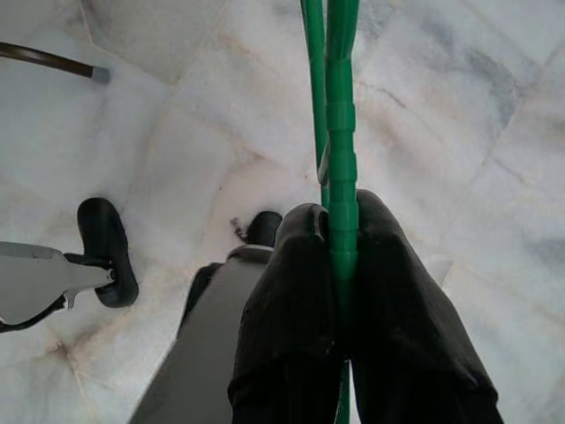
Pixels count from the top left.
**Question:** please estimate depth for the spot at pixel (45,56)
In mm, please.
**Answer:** 549 millimetres

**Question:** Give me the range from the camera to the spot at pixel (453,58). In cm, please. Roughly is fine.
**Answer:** 64 centimetres

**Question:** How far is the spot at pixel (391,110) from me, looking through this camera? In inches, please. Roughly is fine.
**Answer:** 25 inches

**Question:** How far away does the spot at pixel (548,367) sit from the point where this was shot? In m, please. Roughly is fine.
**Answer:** 0.66 metres

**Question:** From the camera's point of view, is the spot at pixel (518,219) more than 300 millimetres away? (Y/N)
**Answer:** Y

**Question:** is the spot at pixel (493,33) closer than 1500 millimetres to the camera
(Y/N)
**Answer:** Y

